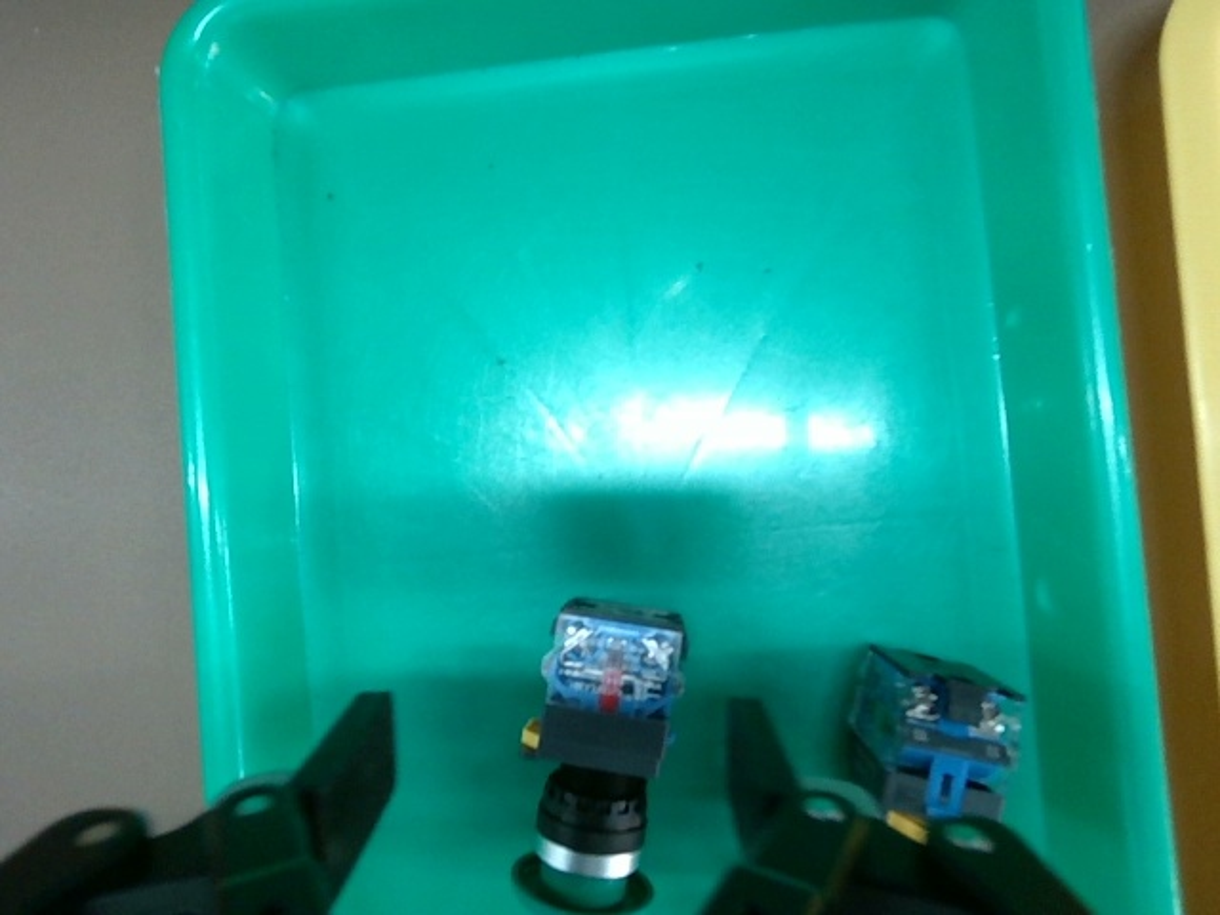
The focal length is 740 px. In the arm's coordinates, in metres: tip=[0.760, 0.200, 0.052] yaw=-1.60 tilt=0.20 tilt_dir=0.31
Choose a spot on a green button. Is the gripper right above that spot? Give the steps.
Green button: pixel (607, 765)
Spot straight below the gripper: (579, 700)
Offset right in the image ≈ 0.006 m
Offset up in the image ≈ -0.017 m
Image right, in the arm's axes = (cos(yaw), sin(yaw)) = (cos(-1.60), sin(-1.60)) = (-0.029, -1.000)
Image up, in the arm's axes = (-sin(yaw), cos(yaw)) = (1.000, -0.029)
Move = offset right × image right + offset up × image up = 0.006 × (-0.029, -1.000) + (-0.017) × (1.000, -0.029) = (-0.017, -0.006) m
New position = tip + move = (0.760, 0.200) + (-0.017, -0.006) = (0.743, 0.194) m
Distance to move = √((-0.017)² + (-0.006)²) = 0.018 m
Lined up (within 0.02 m)? 0.018 < 0.02, so yes
